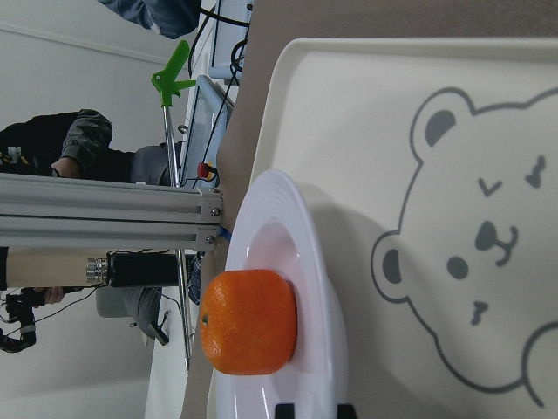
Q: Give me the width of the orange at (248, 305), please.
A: 5.6 cm
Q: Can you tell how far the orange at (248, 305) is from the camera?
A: 22.4 cm
